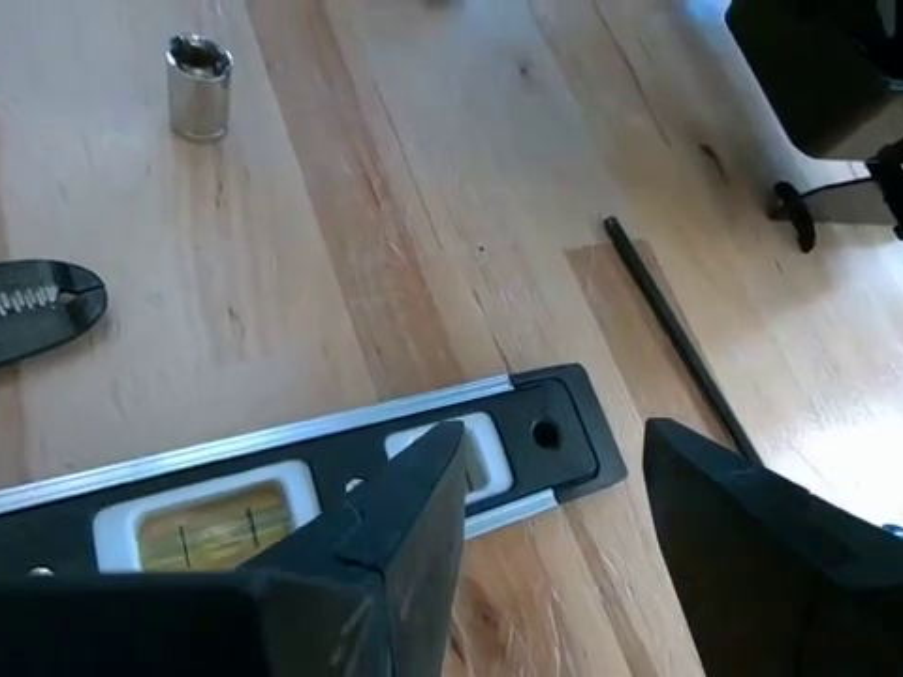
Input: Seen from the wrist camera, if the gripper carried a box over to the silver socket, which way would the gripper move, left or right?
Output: left
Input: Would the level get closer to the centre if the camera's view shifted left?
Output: yes
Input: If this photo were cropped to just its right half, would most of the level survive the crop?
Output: no
